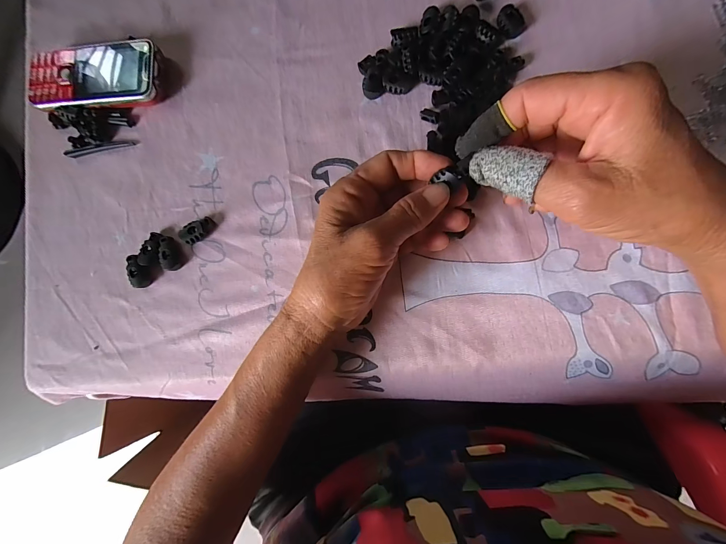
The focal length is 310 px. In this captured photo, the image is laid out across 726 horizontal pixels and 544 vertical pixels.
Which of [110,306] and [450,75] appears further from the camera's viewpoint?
[110,306]

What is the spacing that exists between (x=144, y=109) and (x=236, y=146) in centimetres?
9.4

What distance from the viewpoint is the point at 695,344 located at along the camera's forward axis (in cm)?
21.5

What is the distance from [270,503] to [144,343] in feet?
0.649

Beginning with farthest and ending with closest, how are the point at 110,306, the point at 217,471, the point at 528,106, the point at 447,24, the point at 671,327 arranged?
the point at 110,306
the point at 447,24
the point at 671,327
the point at 217,471
the point at 528,106

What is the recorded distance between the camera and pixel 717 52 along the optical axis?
22.4cm

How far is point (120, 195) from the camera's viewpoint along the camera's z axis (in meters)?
0.277

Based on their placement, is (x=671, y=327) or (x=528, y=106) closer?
(x=528, y=106)

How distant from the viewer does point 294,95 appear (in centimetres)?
26.7

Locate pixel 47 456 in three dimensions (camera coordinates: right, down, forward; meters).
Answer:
(-1.027, 0.601, 1.019)

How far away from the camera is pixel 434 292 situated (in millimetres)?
239

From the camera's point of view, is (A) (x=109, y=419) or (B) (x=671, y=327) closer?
(B) (x=671, y=327)

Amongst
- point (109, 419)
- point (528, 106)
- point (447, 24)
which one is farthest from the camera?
point (109, 419)

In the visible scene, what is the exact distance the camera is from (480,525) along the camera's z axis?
0.171 m

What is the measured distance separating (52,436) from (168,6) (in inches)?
57.86

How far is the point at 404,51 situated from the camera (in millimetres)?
238

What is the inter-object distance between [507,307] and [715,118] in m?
0.197

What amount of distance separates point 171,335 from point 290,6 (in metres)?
0.302

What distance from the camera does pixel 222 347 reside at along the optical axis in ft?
0.841

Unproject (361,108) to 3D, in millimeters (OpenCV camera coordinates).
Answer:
(-1, -135, 259)

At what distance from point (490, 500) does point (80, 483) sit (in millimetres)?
1686

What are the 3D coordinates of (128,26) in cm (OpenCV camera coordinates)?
(-21.7, -22.8, 29.0)

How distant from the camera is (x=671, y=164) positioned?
0.138m
